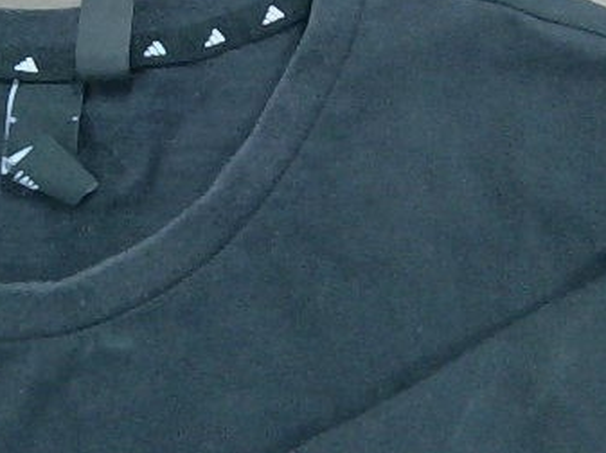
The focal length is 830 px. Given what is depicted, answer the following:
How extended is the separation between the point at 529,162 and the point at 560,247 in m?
0.026

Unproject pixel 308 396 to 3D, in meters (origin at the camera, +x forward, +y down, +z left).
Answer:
(0.237, 0.047, -0.001)

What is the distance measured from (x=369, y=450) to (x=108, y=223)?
0.315 ft

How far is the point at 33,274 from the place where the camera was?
235 millimetres

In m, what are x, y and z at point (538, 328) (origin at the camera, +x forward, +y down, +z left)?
(0.243, 0.028, -0.065)

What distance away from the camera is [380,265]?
24.3cm

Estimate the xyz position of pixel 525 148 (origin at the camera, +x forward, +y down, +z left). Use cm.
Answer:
(25.0, -2.3, -6.5)

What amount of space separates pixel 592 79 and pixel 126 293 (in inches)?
5.89

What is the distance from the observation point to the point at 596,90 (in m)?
0.251

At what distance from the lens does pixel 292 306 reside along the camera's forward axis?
0.239 m

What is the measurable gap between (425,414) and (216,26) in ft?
0.418

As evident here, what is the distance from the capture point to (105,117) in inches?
9.57

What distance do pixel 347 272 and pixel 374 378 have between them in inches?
1.18

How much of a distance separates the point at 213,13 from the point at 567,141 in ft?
0.366

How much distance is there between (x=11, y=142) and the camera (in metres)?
0.237

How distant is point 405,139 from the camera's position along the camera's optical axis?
0.811 ft

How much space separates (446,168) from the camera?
24.7 centimetres

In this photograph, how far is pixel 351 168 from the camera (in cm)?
24.5
